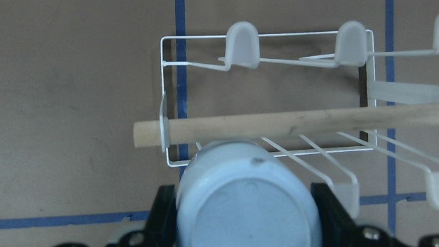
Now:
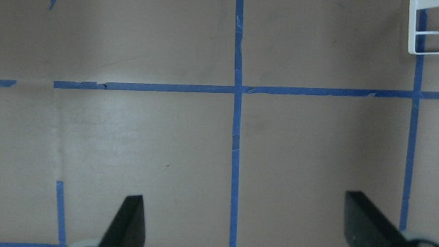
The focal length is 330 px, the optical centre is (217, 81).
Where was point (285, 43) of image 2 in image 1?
[3, 161]
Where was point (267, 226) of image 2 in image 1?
out of view
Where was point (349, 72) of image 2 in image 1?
[95, 192]
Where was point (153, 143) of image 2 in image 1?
out of view
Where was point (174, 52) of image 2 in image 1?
out of view
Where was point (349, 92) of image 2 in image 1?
[97, 218]
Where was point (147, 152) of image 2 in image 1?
out of view
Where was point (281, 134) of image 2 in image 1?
out of view
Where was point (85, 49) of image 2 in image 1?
out of view
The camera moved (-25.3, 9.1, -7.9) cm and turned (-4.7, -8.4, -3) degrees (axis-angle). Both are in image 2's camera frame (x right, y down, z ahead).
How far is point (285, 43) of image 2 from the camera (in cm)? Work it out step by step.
Match in image 1: (3, 161)
Lens distortion: small
Without the rotation = (3, 161) rotated by (4.7, 8.4, 3) degrees = (66, 119)
Disparity in x = 66 - 285 = -219 px
Pixels from centre = 66 - 217 = -151 px
Depth = (focal length * move right - pixels from centre * move ahead) / disparity = (330 * (-25.3) - (-151) * (-7.9)) / (-219) = (-8349 - 1192.9) / (-219) = -9541.9 / (-219) = 43.6 cm
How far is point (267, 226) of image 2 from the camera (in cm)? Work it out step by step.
Match in image 1: out of view, so can't triangulate
Depth by eye ~ 46.5 cm
